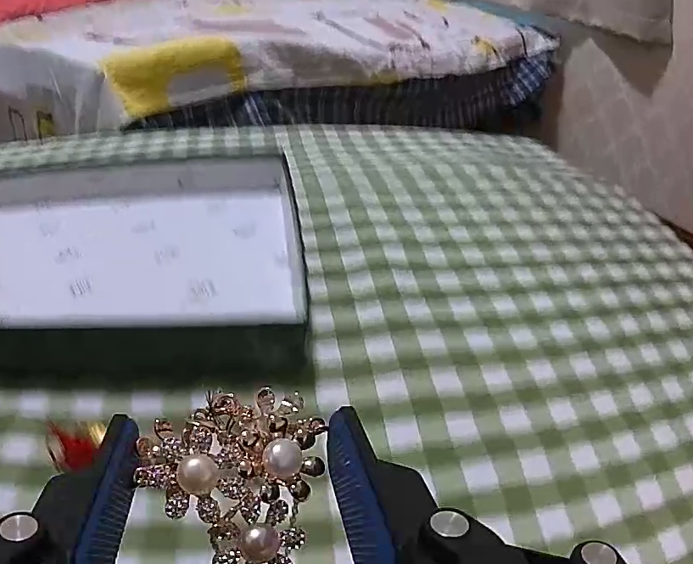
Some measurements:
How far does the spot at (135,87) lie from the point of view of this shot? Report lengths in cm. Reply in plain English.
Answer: Measured from the camera, the spot at (135,87) is 60.3 cm away.
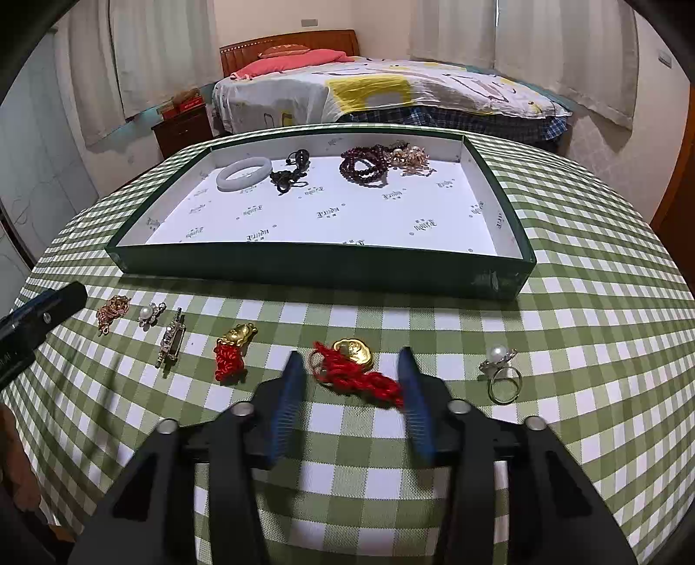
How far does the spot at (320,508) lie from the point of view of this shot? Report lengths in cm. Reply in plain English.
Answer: Measured from the camera, the spot at (320,508) is 8.4 cm away.
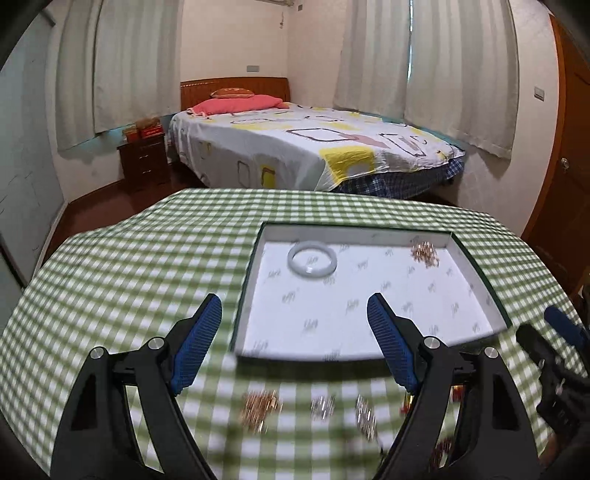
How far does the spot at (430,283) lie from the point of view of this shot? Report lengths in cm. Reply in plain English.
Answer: Measured from the camera, the spot at (430,283) is 28.3 cm away.
